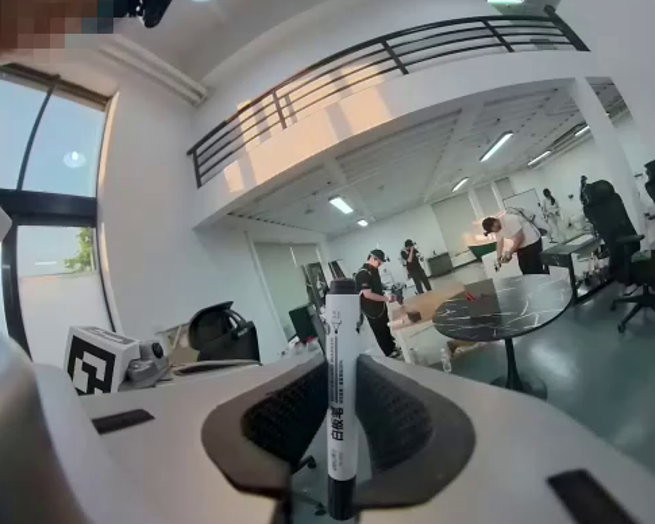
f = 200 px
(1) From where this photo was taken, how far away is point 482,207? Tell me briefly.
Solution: It's 527 centimeters away.
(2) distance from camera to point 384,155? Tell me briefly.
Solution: Somewhere near 294 centimeters.
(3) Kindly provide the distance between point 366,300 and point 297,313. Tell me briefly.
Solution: They're about 158 centimeters apart.
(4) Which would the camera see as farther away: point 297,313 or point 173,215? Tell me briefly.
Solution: Point 297,313 lies farther out.
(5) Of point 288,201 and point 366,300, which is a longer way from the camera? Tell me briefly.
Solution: That would be point 288,201.
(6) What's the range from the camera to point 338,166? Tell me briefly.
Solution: That's 274 centimeters.
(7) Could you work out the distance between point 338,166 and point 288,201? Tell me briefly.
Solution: About 128 centimeters.
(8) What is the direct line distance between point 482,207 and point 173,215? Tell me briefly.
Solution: Roughly 760 centimeters.
